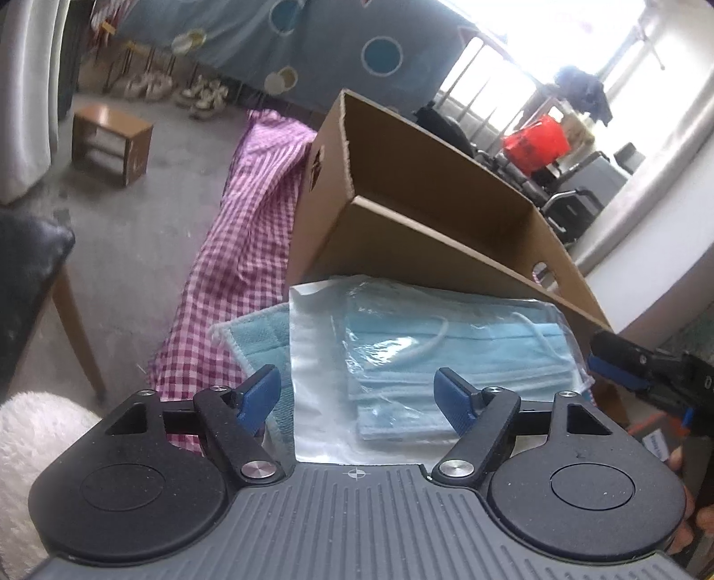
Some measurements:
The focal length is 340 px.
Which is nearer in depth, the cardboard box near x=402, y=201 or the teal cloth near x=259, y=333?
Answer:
the teal cloth
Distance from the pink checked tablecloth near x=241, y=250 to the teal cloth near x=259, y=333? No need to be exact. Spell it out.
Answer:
nine centimetres
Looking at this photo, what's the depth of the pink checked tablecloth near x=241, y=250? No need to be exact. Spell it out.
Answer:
twenty-four centimetres
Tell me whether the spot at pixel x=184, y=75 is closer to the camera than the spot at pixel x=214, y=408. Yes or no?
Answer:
no
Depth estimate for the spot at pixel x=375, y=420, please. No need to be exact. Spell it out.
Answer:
fourteen centimetres
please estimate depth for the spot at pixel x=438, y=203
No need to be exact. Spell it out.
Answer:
forty-seven centimetres
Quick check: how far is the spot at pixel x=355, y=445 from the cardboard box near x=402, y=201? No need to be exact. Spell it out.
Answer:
thirty-eight centimetres
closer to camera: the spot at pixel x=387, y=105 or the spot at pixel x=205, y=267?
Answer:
the spot at pixel x=205, y=267
